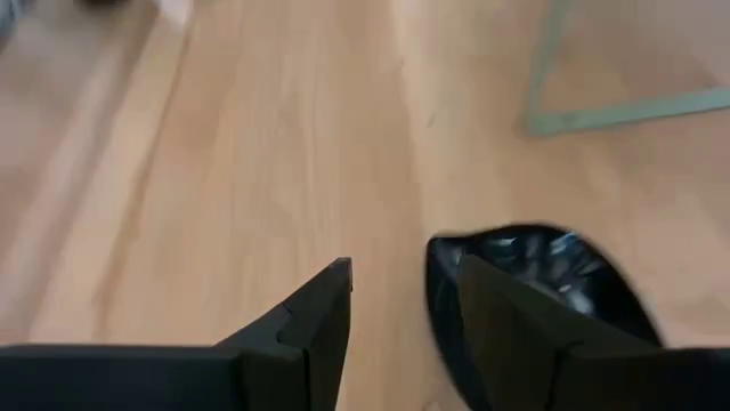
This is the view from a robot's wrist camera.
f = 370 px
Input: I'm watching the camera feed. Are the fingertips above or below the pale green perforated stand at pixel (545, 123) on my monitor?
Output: In the image, the fingertips are below the pale green perforated stand at pixel (545, 123).
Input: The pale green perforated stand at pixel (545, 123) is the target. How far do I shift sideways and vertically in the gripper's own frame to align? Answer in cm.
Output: You'd move 10.1 cm to the right and 2.4 cm up.
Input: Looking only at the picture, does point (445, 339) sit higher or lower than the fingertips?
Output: Point (445, 339) is lower in the picture.
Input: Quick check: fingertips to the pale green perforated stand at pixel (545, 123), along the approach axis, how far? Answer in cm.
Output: About 13.8 cm, forward only.
